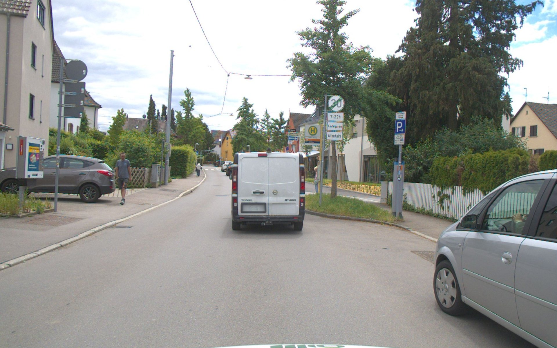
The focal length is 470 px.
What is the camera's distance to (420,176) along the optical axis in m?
19.1

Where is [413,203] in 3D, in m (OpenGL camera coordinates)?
(5.25, -1.23, -18.81)

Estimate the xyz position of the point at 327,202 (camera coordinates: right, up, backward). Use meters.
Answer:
(1.60, -1.08, -16.83)

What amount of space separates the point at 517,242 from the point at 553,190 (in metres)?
0.52

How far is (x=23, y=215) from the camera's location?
11.9 m

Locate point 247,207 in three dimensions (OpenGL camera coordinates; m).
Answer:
(-0.84, -0.82, -11.02)

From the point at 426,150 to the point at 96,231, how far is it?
13.2 m

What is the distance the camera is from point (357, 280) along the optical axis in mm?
6790

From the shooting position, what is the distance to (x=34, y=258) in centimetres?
786

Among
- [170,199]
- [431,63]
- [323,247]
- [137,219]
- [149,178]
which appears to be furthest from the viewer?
[149,178]

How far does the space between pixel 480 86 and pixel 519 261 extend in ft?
53.1

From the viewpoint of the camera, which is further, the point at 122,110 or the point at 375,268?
the point at 122,110

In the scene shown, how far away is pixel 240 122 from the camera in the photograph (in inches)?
3137

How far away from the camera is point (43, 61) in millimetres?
29820

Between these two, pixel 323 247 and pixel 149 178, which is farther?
pixel 149 178

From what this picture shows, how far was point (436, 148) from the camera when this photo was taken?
18.8 metres

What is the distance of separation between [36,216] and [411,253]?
9475 mm

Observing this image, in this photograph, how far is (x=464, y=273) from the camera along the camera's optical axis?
4.93m

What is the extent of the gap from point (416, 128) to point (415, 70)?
3.18 m

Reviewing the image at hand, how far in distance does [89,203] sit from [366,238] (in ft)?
38.0

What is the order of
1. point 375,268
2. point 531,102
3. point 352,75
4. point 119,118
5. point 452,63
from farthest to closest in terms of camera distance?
point 531,102
point 119,118
point 452,63
point 352,75
point 375,268

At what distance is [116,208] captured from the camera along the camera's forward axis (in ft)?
55.9

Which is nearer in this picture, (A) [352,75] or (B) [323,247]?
(B) [323,247]
